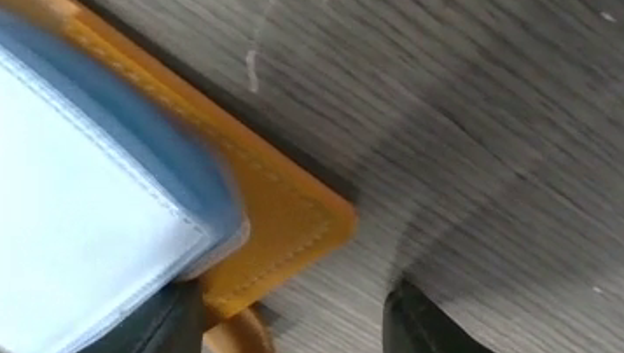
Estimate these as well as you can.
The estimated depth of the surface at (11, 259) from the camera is 5.3 inches.
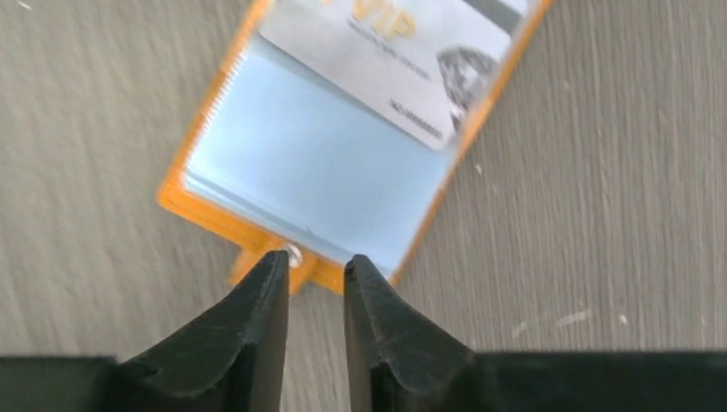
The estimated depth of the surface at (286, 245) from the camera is 8.9 inches.
